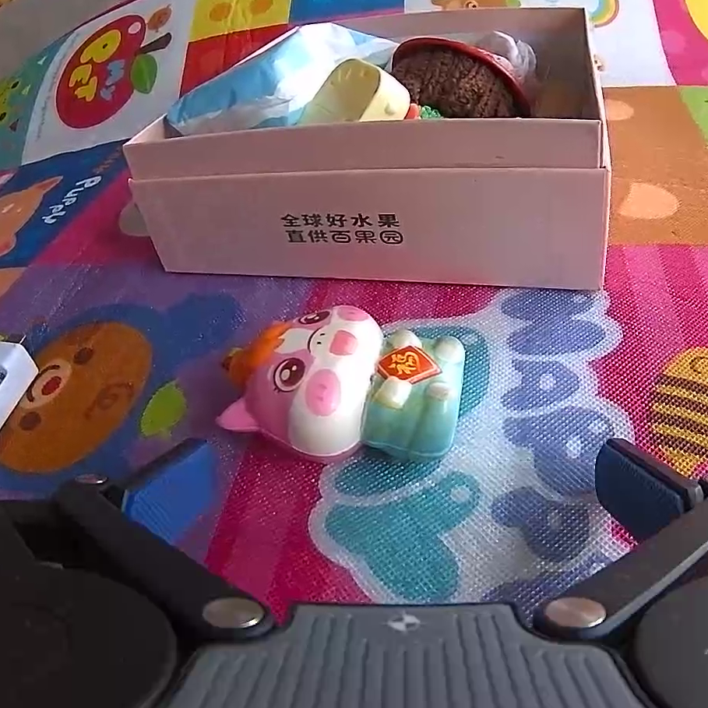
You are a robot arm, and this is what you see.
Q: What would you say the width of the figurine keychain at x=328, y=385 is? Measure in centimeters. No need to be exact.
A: 4 centimeters
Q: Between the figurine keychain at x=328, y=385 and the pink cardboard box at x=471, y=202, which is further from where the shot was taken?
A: The pink cardboard box
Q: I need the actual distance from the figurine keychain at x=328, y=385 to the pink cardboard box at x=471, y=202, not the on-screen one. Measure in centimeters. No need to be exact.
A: 9 centimeters
